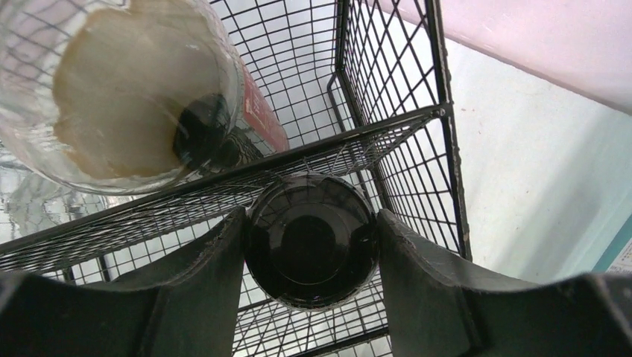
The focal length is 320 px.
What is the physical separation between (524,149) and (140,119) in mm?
304

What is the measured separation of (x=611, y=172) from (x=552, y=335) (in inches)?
13.06

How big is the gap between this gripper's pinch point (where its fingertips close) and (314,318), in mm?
162

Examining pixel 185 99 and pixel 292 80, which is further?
pixel 292 80

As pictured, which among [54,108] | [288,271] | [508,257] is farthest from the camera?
[508,257]

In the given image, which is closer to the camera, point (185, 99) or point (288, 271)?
point (185, 99)

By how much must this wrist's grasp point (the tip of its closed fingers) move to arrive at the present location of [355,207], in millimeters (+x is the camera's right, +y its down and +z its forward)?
(16, -8, -26)

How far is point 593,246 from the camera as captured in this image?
276 mm

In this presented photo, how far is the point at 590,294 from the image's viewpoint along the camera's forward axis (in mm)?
35

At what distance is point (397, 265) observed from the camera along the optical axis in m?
0.103

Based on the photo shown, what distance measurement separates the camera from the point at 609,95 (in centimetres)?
27.8

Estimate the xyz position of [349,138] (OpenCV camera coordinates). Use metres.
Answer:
(0.009, -0.012, 0.093)

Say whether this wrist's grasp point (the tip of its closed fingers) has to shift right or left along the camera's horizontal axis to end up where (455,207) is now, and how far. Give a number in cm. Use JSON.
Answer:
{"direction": "right", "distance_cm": 4.9}

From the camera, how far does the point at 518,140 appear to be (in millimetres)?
284

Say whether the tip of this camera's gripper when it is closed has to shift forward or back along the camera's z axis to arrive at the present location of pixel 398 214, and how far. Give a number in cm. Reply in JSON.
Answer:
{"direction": "forward", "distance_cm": 10.8}

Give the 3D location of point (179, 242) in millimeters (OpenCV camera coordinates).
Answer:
(-120, 55, 276)

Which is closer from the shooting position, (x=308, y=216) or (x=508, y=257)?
(x=308, y=216)

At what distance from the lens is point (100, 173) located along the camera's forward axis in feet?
0.291

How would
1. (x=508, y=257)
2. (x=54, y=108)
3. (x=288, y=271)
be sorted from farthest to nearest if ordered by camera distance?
(x=508, y=257)
(x=288, y=271)
(x=54, y=108)

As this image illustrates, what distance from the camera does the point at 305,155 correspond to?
93 millimetres

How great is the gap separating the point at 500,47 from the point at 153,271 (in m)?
0.317

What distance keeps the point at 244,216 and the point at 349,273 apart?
4.8 cm

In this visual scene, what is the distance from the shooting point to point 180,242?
0.277 meters

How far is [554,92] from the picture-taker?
0.935 ft

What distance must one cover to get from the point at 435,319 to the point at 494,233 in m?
0.246

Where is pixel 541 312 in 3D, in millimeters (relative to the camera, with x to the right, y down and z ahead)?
(30, 18, 42)

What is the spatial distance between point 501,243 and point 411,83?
0.162 metres
